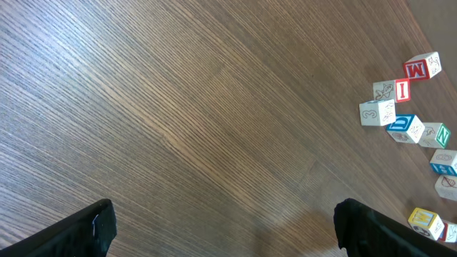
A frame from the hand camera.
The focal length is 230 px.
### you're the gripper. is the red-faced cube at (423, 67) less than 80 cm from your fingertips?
yes

